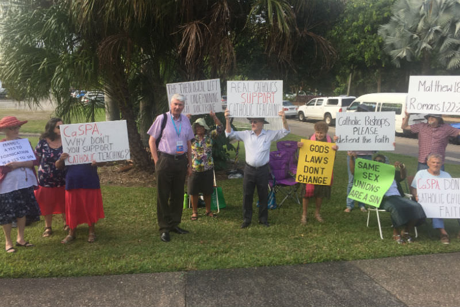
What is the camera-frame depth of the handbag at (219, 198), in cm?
648.4
